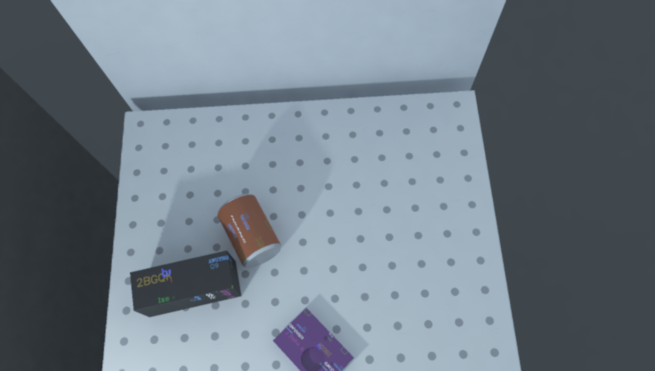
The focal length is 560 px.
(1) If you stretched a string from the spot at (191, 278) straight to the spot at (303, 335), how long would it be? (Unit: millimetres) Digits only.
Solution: 206
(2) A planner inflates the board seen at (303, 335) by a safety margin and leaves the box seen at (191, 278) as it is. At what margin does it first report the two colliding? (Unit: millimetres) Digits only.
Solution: 94
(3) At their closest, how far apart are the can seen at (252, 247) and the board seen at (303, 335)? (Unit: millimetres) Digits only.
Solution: 106
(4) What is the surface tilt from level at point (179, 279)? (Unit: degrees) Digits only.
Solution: 0
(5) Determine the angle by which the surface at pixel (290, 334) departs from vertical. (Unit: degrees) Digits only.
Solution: 90
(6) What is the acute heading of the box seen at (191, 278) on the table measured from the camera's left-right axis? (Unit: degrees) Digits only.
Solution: 13
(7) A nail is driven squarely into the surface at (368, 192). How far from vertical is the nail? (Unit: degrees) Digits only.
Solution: 0
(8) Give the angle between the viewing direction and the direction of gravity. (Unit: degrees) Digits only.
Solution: 21
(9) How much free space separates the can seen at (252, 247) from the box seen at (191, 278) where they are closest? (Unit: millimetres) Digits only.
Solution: 9
